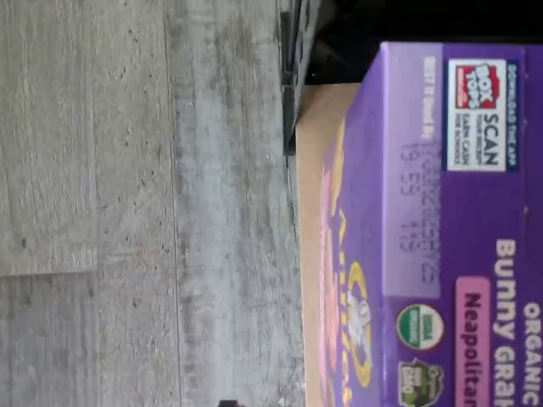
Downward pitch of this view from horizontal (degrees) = 85
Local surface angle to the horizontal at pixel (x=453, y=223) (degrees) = 6
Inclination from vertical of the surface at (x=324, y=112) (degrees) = 86
